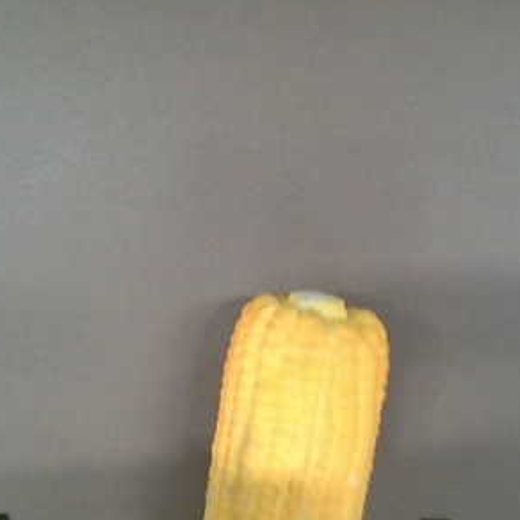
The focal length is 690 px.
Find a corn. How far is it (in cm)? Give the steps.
Pixel: (307, 360)
Endpoints: (207, 493), (360, 515)
Span in the image = sqrt((360 - 207)**2 + (515 - 493)**2) = 155 px
Real span ~ 4.8 cm
Depth = focal length * real span / span in the image = 690 * 4.8 / 155 = 21.4 cm
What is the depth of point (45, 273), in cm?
24.1
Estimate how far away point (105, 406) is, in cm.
24.5
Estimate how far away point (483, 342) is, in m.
0.25
